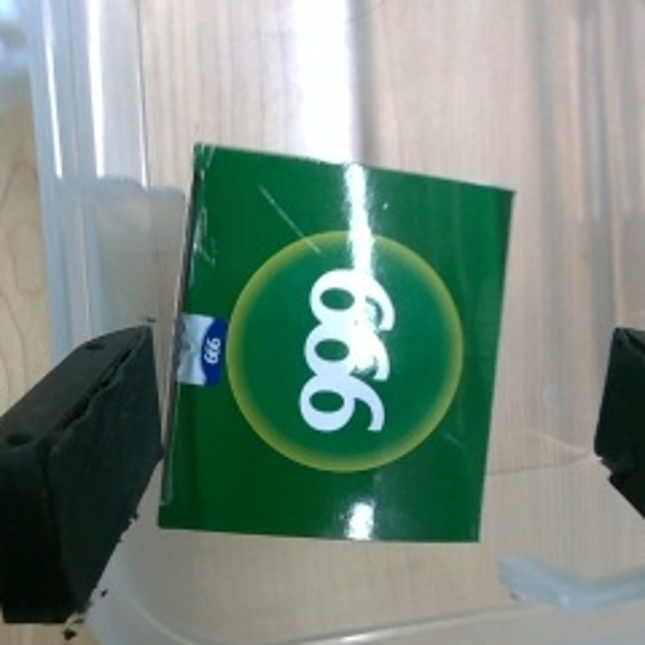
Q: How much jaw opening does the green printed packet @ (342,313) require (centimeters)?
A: Close to 7.2 centimeters.
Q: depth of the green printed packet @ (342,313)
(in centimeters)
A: That's 13.2 centimeters.
